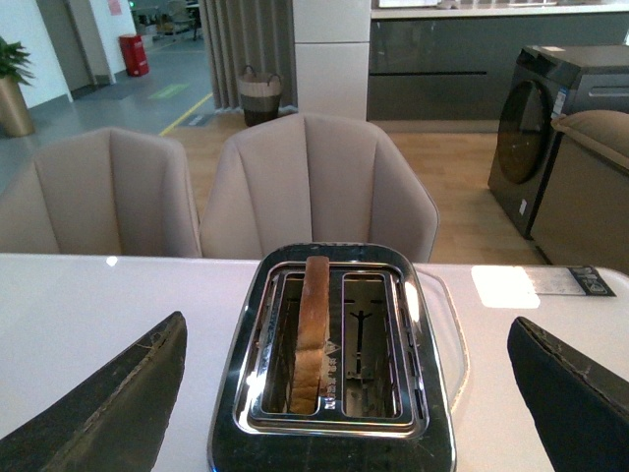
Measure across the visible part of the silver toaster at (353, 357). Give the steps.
True span ≈ 15.4 cm
Edges: (227, 357), (438, 357)
Span in the image = 438 − 227 = 211 px
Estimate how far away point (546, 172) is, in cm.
189.9
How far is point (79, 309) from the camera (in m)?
0.618
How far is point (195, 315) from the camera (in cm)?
60.2
